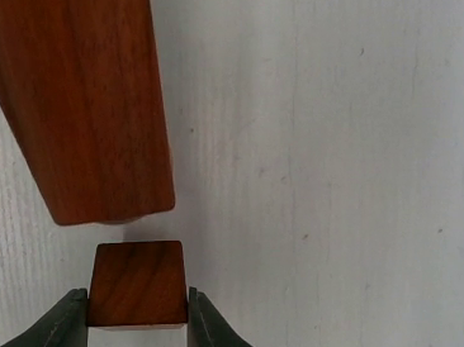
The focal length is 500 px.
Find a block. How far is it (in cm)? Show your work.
Pixel: (140, 280)
Edges: (91, 286), (185, 283)
Size in pixels = sqrt((185 - 91)^2 + (286 - 283)^2) = 94 px
Real size ≈ 2.9 cm
Distance from the camera = focal length * real size / size in pixels = 500 * 2.9 / 94 = 15.4 cm
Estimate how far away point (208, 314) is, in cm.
11.9
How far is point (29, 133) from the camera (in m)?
0.096
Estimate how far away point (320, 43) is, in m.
0.185
